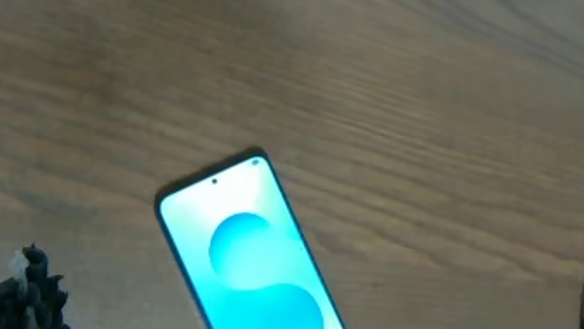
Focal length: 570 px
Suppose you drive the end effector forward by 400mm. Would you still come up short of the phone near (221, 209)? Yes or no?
No.
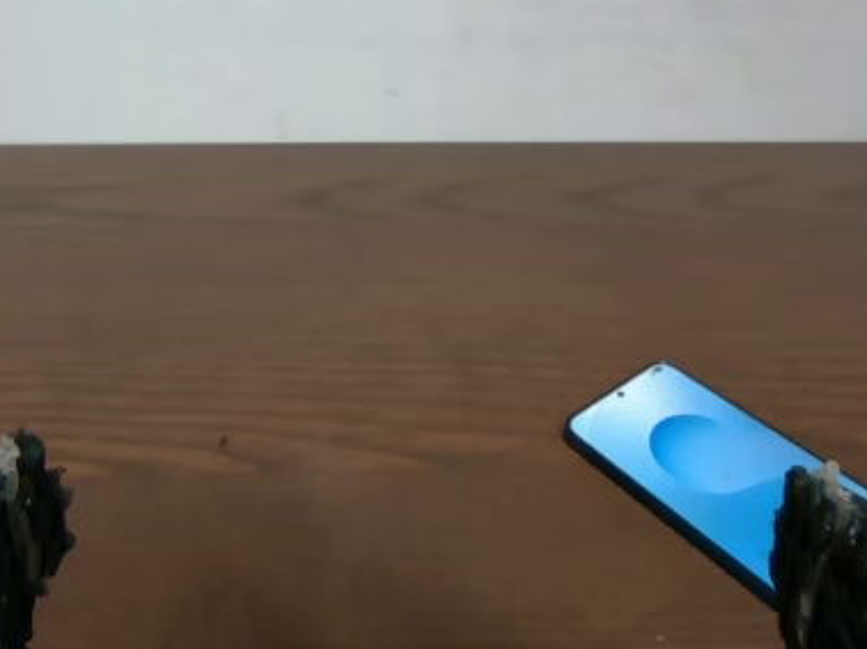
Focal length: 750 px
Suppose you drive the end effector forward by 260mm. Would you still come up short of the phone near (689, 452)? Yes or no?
No.
